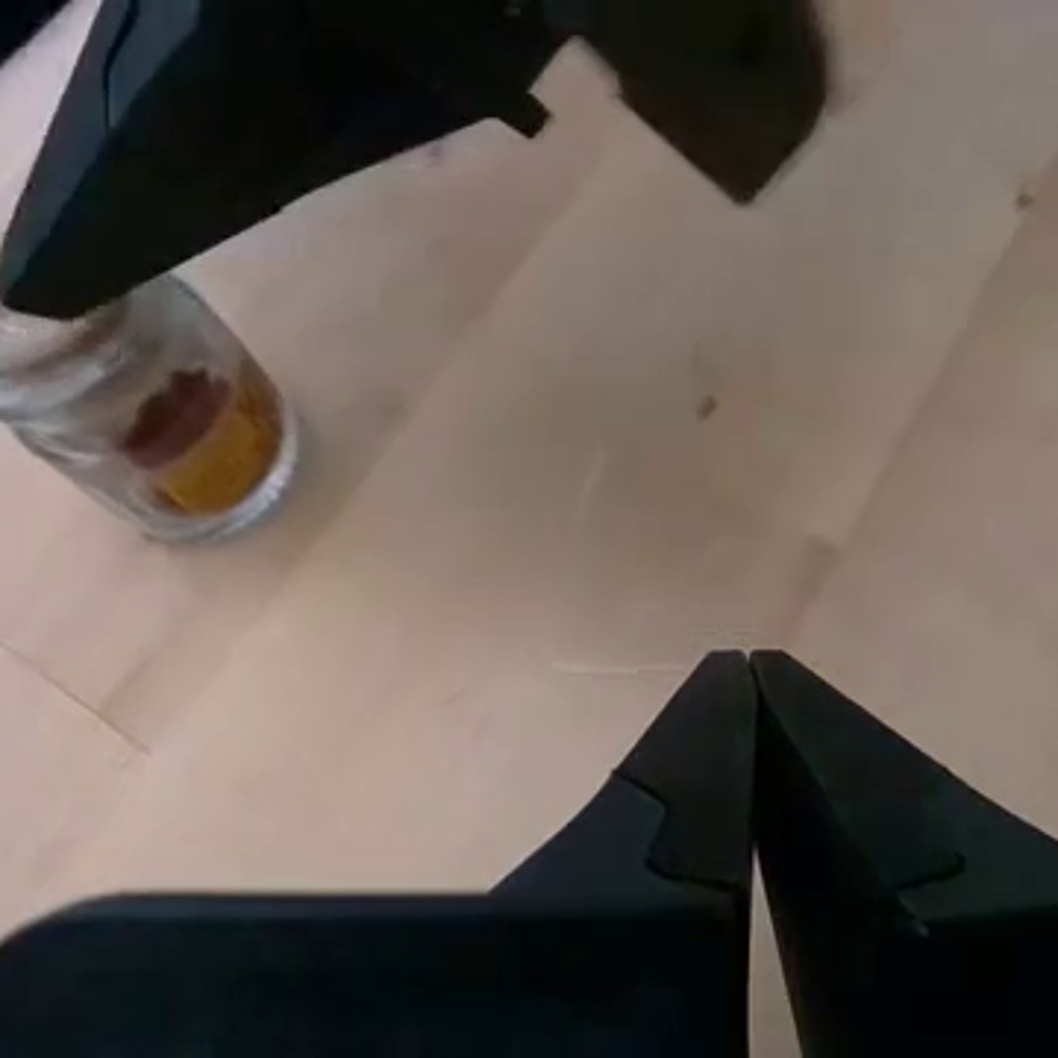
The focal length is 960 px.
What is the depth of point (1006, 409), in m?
0.18
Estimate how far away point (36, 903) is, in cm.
16.7
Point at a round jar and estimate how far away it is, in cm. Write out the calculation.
Pixel: (130, 392)
Edge pixels: (62, 470), (193, 292)
Size in pixels = sqrt((193 - 62)^2 + (470 - 292)^2) = 221 px
True size: about 3.7 cm
Distance = focal length * true size / size in pixels = 960 * 3.7 / 221 = 16.1 cm
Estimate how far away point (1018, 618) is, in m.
0.17
